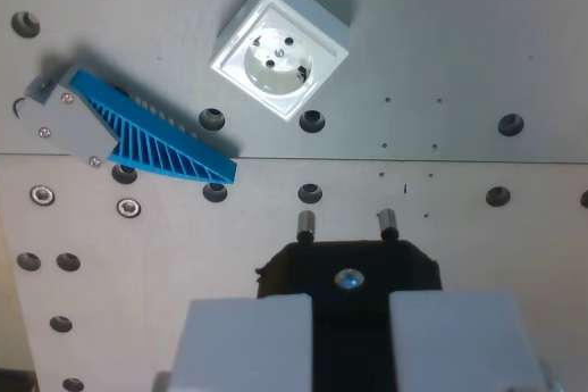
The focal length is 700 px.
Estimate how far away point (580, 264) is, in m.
0.552
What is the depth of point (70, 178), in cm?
50.3
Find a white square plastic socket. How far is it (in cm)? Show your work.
Pixel: (282, 46)
Endpoints: (246, 91), (317, 2)
Size in pixels = sqrt((317 - 246)^2 + (91 - 2)^2) = 114 px
Physical size: about 7.0 cm
Distance from the camera = focal length * physical size / size in pixels = 700 * 7.0 / 114 = 43.0 cm
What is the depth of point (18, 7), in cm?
44.1
